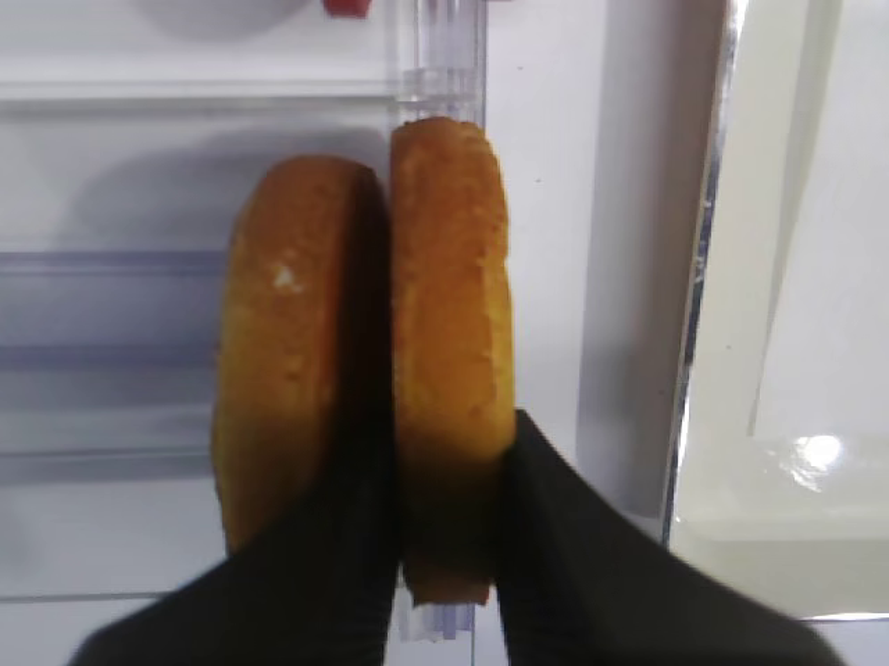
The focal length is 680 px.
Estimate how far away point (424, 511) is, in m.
0.10
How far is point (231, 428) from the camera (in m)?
0.10
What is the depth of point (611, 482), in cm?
22.2
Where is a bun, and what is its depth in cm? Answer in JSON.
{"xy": [452, 318], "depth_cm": 9.9}
